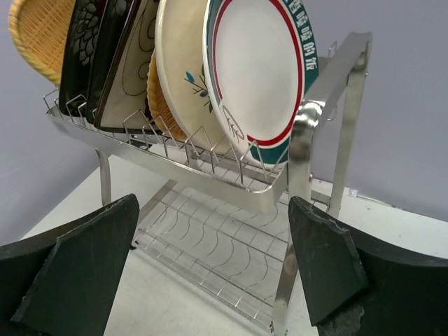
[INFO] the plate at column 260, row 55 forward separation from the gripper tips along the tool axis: 199 millimeters.
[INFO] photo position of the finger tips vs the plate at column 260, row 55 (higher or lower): Lower.
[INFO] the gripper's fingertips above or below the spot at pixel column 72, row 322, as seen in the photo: Above.
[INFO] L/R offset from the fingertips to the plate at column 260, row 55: Right 44 millimeters.
